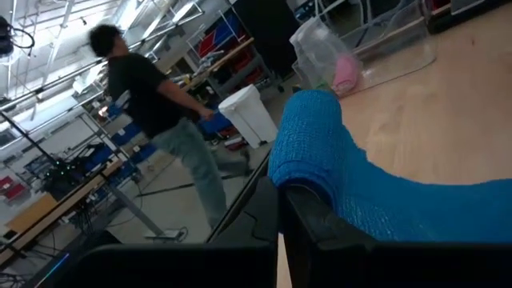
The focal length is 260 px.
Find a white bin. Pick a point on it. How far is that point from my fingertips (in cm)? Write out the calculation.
Where the fingertips would meet: at (281, 191), depth: about 11.0 cm
White bin: at (242, 108), depth: about 264.2 cm
Ahead = object depth - fingertip depth = 264.2 - 11.0 = 253.2 cm
Right of the fingertips: about -16.1 cm
Down from the fingertips: about -40.5 cm
Straight-line distance = sqrt(ahead^2 + right^2 + down^2) = sqrt(253.2^2 + (-16.1)^2 + (-40.5)^2) = 256.9 cm
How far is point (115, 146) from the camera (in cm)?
492.7
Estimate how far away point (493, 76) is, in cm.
31.2
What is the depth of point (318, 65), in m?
0.521
